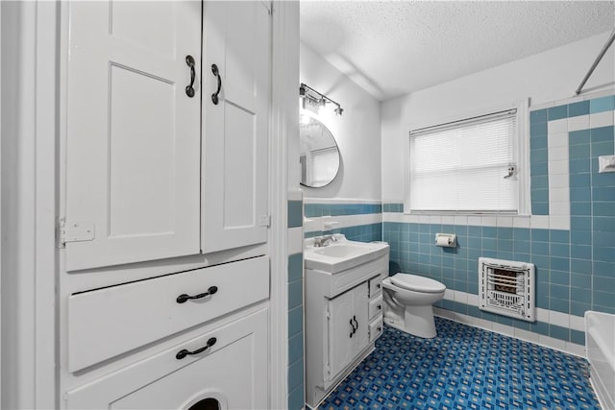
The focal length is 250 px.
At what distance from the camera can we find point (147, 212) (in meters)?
0.64

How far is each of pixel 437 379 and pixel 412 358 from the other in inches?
9.3

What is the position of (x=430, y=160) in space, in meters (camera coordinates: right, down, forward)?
(1.32, -0.47, 2.63)

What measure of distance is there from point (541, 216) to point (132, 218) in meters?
2.77

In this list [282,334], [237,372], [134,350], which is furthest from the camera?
[282,334]

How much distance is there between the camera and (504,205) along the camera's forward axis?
2230mm

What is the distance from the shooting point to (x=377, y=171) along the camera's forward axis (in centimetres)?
286

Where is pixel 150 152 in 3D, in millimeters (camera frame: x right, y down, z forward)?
(-408, -137, 639)

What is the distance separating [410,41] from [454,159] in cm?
121

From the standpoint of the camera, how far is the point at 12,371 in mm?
489

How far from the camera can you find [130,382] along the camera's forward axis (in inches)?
24.9

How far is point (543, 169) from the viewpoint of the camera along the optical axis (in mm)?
2023

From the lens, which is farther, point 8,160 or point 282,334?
point 282,334

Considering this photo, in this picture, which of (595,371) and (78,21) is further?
(595,371)

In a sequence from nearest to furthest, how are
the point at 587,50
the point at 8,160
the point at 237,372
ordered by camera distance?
the point at 8,160, the point at 237,372, the point at 587,50

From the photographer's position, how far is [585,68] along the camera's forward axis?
1.90 meters

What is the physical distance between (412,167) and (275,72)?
2184 mm

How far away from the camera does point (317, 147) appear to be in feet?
6.92

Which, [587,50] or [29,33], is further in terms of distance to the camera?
[587,50]

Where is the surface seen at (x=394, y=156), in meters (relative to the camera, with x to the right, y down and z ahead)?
(1.00, -0.56, 2.84)

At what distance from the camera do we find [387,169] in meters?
2.89

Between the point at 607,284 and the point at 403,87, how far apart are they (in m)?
2.34

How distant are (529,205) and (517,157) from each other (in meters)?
0.42
